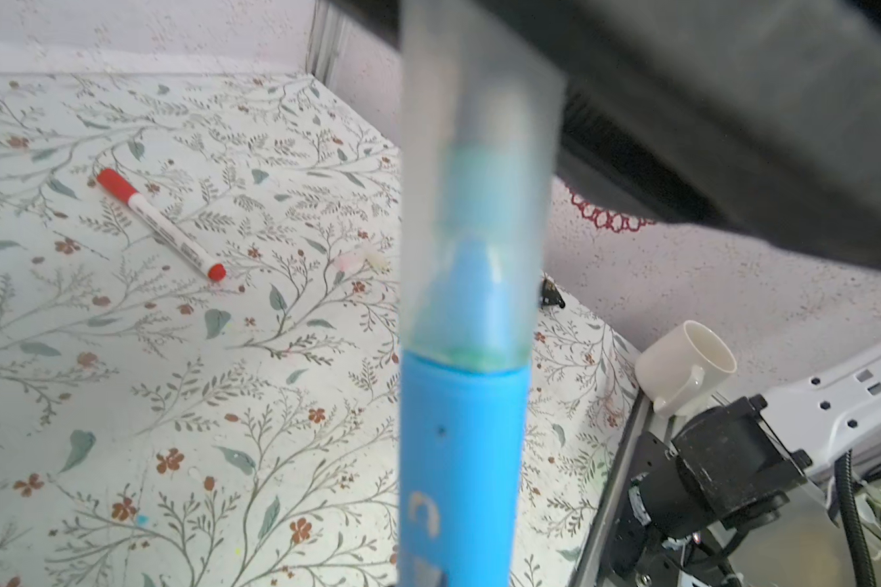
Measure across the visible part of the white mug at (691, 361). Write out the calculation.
Physical span ≈ 11.4 cm
Edges: (648, 395), (721, 339)
Span in pixels = √((721 - 648)² + (395 - 339)²) = 92 px
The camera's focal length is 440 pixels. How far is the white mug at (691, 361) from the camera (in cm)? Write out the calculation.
Depth = focal length × physical span / span in pixels = 440 × 11.4 / 92 = 54.5 cm
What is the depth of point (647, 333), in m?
0.683
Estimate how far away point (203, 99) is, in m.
0.566
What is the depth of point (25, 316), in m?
0.309
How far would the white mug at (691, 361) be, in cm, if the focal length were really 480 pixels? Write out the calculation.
Depth = focal length × physical span / span in pixels = 480 × 11.4 / 92 = 59.5 cm
